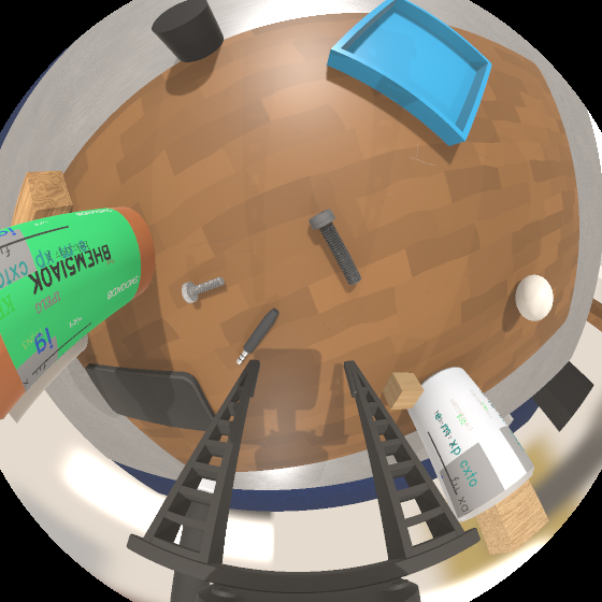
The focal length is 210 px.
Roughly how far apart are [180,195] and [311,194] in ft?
0.235

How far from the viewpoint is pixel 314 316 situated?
0.414 feet

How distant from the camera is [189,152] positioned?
85mm

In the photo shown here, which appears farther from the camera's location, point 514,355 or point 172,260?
point 514,355

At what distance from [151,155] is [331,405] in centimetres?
21.8

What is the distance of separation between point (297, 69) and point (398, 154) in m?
0.075

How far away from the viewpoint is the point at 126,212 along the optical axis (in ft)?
0.286

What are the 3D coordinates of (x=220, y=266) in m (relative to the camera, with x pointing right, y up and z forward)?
(-0.044, 0.019, 0.112)

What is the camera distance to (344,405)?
16.0cm

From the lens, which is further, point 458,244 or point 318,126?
point 458,244

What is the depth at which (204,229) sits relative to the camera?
10.4cm

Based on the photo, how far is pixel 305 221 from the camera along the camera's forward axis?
105mm

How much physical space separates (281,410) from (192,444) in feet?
0.457

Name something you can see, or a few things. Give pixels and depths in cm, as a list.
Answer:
- block (402,390): 12.9 cm
- plug (258,333): 12.2 cm
- ball (534,298): 9.6 cm
- phone (154,396): 14.5 cm
- can (468,443): 8.6 cm
- bolt (335,244): 10.1 cm

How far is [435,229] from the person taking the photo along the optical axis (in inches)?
4.18

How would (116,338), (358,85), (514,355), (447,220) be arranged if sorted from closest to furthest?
(358,85)
(447,220)
(116,338)
(514,355)

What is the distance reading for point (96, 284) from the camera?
61mm

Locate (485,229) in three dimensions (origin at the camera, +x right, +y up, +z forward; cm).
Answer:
(12.9, 5.0, 10.5)
